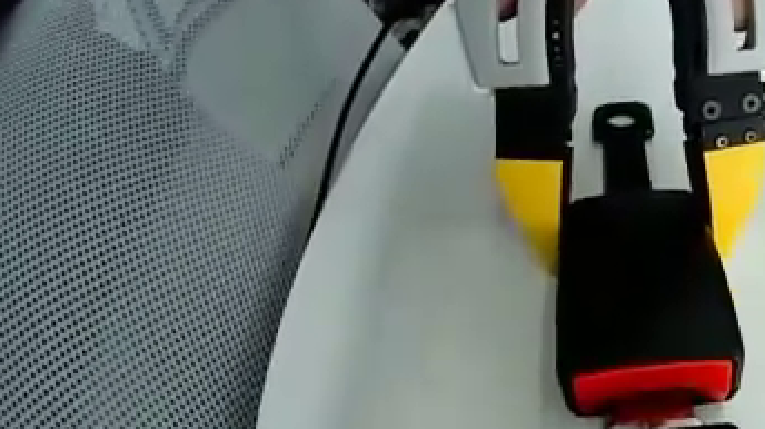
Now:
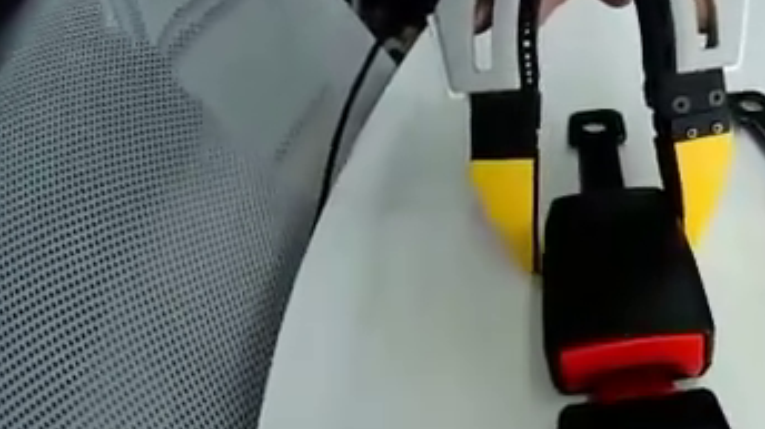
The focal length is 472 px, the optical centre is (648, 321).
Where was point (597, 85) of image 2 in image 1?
[623, 77]
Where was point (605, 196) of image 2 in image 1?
[631, 200]
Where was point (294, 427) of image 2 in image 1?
out of view
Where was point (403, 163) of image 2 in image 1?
[416, 154]
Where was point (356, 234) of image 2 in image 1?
[367, 230]
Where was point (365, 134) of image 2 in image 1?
[378, 123]
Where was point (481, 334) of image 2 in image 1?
[494, 341]
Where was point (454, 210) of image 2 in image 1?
[468, 206]
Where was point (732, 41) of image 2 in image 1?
out of view
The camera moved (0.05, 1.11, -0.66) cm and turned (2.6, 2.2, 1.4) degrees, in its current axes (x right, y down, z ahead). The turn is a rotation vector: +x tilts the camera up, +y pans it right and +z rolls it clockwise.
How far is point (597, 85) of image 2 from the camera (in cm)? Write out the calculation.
In image 1: (623, 77)
Lens distortion: too large to triangulate
Depth by eye ≈ 26.0 cm
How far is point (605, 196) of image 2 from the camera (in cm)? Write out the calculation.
In image 1: (631, 200)
Lens distortion: small
Corrected for the turn = (631, 200) rotated by (-2.6, -2.2, -1.4) degrees = (610, 223)
Disparity in y = 223 - 196 = 27 px
Pixels from centre = 223 - 321 = -98 px
Depth = (focal length * move down - pixels from centre * move ahead) / disparity = (472 * 1.11 - (-98) * (-0.66)) / 27 = (523.92 - 64.68) / 27 = 459.24 / 27 = 17.0 cm
